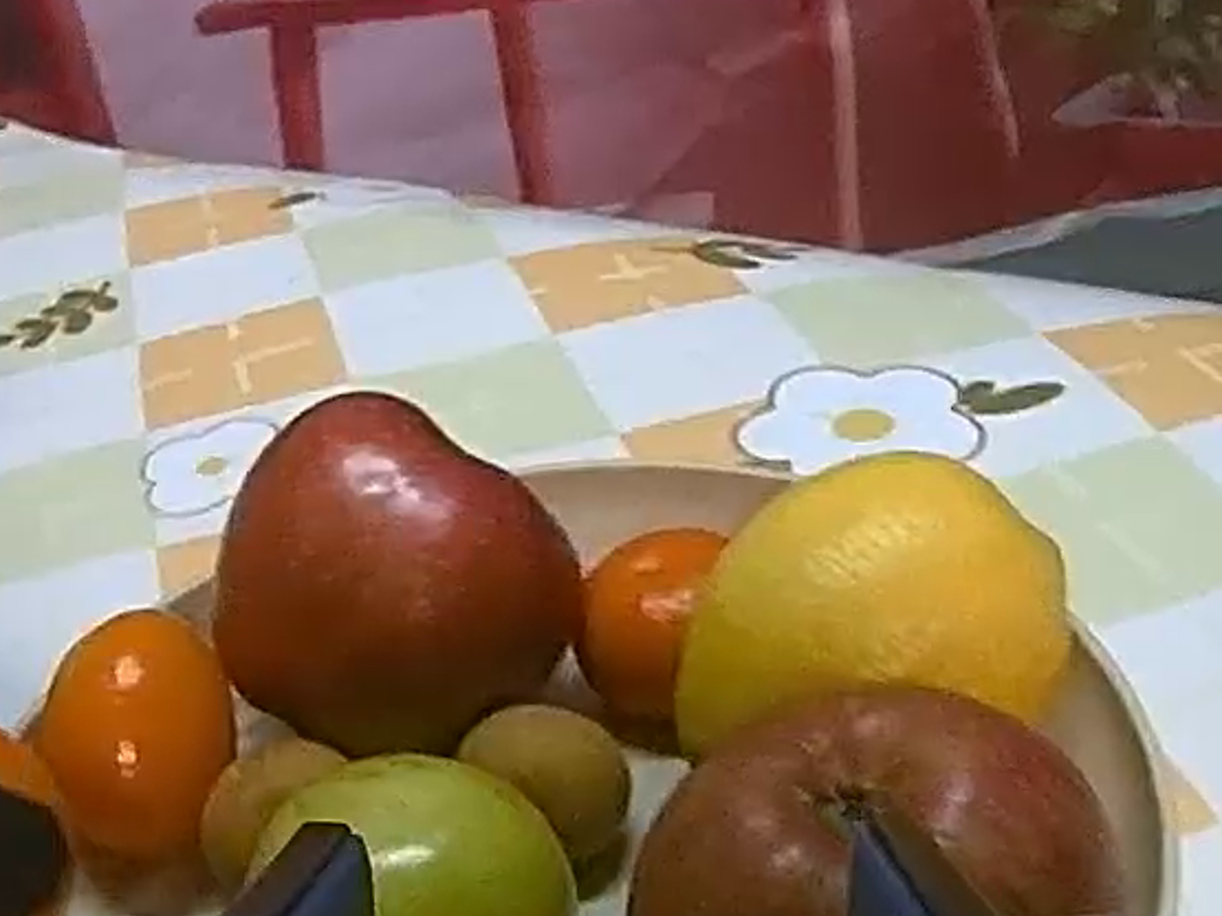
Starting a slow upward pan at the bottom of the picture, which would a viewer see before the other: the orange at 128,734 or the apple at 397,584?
The orange.

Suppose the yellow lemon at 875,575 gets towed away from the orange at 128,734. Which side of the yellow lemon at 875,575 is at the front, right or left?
Right.

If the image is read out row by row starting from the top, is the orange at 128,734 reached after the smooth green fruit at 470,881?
No.

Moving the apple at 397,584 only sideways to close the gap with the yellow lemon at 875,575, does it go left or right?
Right.

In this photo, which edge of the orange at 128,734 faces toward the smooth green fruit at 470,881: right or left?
Right.

